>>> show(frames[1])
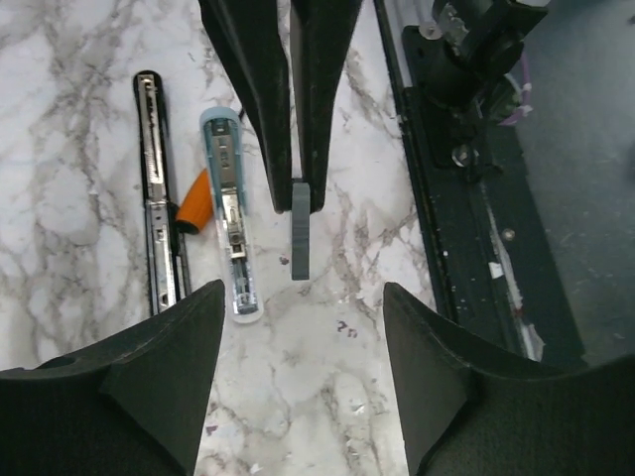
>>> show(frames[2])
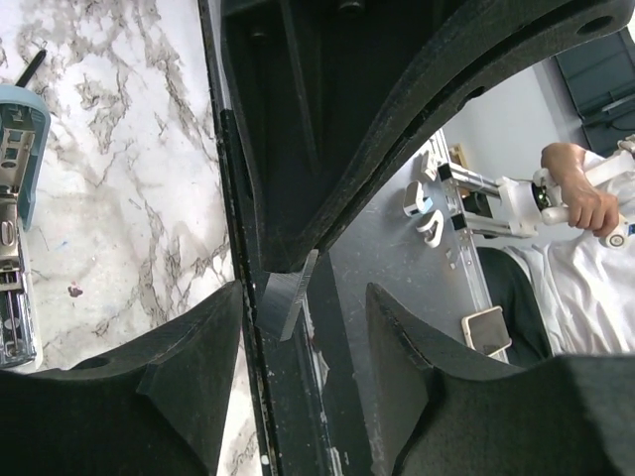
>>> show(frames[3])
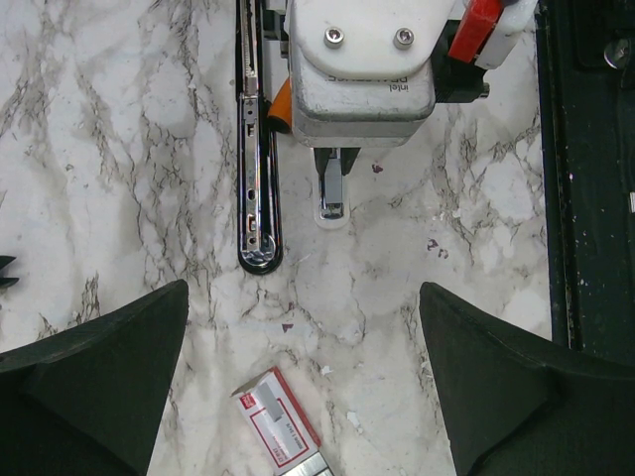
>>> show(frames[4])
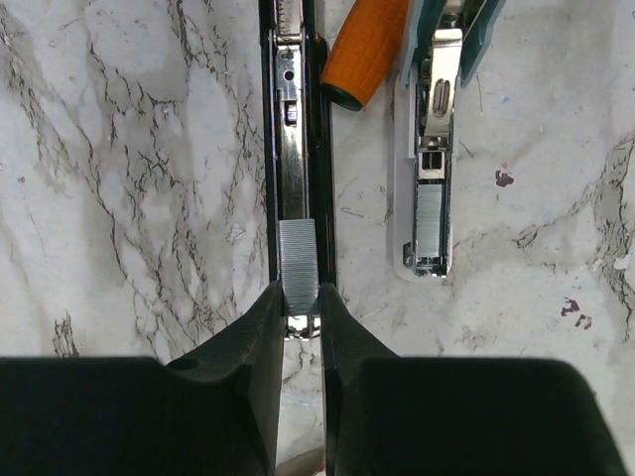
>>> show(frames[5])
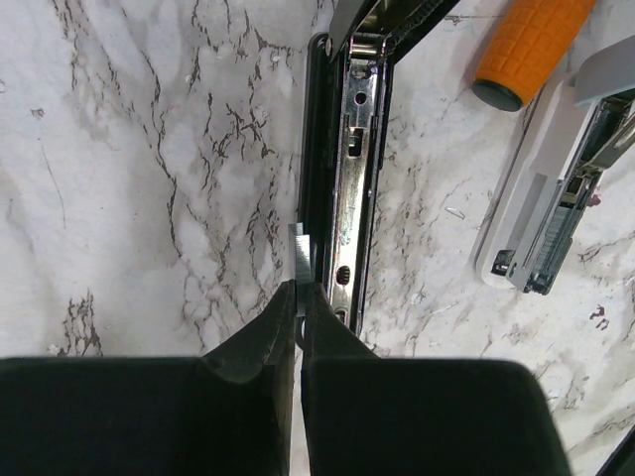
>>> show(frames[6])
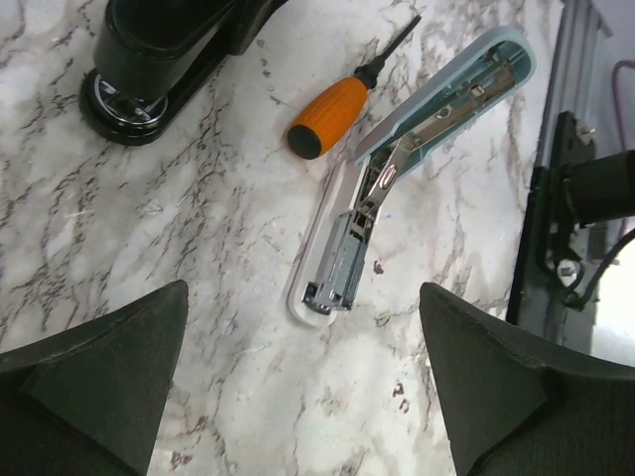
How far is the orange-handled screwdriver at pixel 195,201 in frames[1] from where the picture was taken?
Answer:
It's about 342 mm away.
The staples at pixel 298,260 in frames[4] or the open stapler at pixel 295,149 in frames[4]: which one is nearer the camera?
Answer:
Closer: the staples
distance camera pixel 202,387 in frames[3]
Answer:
Somewhere near 311 mm.
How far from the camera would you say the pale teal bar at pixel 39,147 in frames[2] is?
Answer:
Estimated at 211 mm.
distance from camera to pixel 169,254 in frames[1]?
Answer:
That's 322 mm.
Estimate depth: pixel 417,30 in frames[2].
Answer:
Its depth is about 95 mm.
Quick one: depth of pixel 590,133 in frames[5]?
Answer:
About 154 mm from the camera.
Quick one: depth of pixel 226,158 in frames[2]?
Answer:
It's about 426 mm away.
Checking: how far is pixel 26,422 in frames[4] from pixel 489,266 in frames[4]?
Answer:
I get 207 mm.
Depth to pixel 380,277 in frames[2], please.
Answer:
Close to 556 mm.
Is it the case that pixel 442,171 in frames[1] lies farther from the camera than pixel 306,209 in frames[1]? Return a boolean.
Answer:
True
